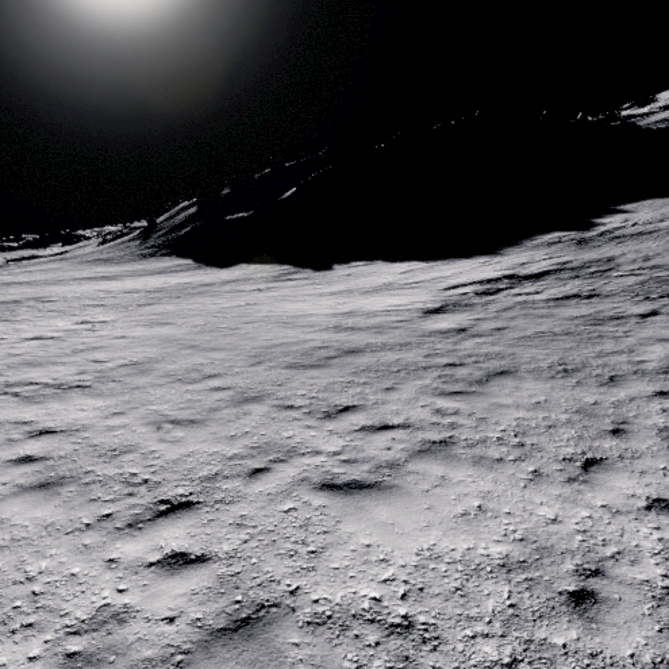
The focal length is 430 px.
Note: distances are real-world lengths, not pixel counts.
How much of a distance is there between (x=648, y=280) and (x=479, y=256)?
38.6ft

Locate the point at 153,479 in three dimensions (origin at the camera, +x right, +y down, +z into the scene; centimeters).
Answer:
(-271, 216, 613)

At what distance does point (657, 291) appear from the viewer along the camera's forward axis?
56.3 ft

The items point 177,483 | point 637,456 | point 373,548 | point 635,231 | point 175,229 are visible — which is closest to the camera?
point 373,548

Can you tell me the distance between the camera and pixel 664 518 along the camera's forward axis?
17.6 ft

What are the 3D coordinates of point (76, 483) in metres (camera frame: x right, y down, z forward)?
(-3.83, 2.21, 6.01)

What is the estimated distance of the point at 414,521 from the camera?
207 inches

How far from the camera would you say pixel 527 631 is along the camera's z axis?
3.79 metres

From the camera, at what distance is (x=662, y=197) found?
125ft

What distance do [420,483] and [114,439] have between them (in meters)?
5.37

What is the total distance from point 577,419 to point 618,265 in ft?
55.9

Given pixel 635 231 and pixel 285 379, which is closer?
pixel 285 379

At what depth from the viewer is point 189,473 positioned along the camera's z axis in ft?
20.6

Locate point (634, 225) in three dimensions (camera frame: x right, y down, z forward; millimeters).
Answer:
(19135, -6944, 29920)

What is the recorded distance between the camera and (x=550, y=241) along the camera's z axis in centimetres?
2988

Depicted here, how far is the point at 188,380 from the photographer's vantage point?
1073cm

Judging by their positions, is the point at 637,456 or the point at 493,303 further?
the point at 493,303

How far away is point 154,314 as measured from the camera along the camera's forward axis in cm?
2074

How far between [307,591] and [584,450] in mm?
5021

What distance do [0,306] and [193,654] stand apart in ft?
101

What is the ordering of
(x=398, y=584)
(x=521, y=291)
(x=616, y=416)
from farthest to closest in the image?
(x=521, y=291) → (x=616, y=416) → (x=398, y=584)

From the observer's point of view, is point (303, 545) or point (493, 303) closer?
point (303, 545)

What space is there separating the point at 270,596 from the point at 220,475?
8.26ft
